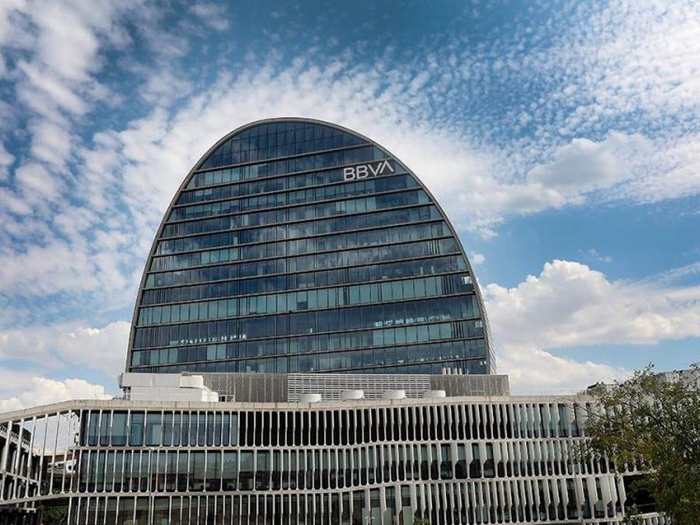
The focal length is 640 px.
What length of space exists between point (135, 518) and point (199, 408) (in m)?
13.9

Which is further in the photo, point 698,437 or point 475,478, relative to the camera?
point 475,478

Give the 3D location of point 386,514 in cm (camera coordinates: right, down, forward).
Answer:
(418, 2958, 7533)

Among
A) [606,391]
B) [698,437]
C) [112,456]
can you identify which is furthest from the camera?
[112,456]

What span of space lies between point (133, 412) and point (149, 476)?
7.63 meters

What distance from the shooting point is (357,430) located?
259ft

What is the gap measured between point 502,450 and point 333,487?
20.7 metres

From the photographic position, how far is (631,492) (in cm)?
7846

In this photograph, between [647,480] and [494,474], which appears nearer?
[647,480]

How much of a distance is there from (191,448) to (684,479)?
50801 millimetres

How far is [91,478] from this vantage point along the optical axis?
230ft

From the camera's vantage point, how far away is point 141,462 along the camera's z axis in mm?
72335

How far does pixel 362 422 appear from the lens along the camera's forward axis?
79.2 meters

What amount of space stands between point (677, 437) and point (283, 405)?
43954 millimetres

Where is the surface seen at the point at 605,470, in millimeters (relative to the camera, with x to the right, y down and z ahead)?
(30256, 24797, 78245)

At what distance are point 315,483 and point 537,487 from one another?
1030 inches

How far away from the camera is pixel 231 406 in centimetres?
7722

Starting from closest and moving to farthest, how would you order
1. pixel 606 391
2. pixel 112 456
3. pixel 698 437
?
pixel 698 437 → pixel 606 391 → pixel 112 456

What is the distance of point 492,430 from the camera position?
78446mm

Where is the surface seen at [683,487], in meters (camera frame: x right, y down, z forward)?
(23.31, 15.82, 46.65)

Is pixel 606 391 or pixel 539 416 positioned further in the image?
pixel 539 416

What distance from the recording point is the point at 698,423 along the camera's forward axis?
164 ft

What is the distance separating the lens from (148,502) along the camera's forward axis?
7129 cm
